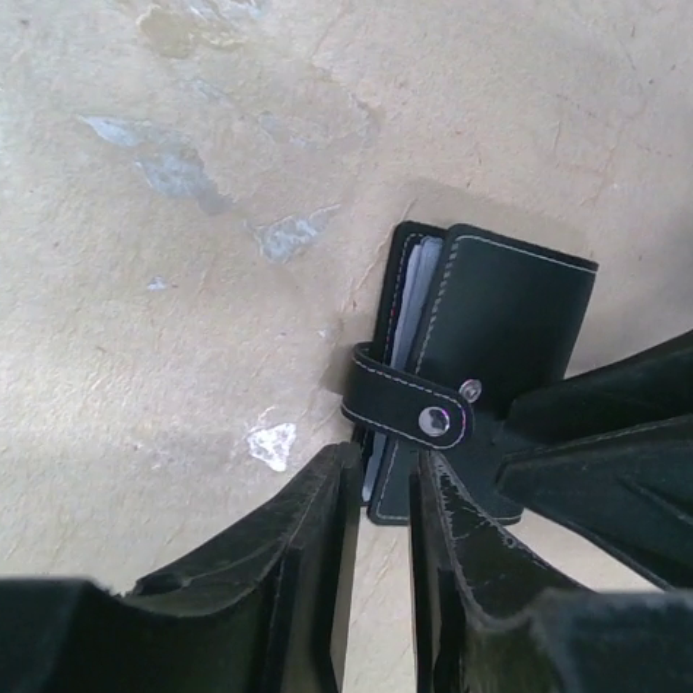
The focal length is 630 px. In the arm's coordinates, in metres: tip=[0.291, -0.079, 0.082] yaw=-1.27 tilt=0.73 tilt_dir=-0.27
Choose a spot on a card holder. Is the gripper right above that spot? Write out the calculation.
Card holder: pixel (486, 295)
Spot straight below the gripper: (298, 377)
Offset right in the image ≈ 0.061 m
Offset up in the image ≈ 0.026 m
Image right, in the arm's axes = (cos(yaw), sin(yaw)) = (cos(-1.27), sin(-1.27)) = (0.296, -0.955)
Image up, in the arm's axes = (-sin(yaw), cos(yaw)) = (0.955, 0.296)
Move = offset right · image right + offset up · image up = 0.061 · (0.296, -0.955) + 0.026 · (0.955, 0.296) = (0.043, -0.051) m
New position = tip + move = (0.291, -0.079) + (0.043, -0.051) = (0.334, -0.130) m
Distance to move = √(0.043² + (-0.051)²) = 0.067 m
Lined up (within 0.02 m)? 0.067 ≥ 0.02, so no
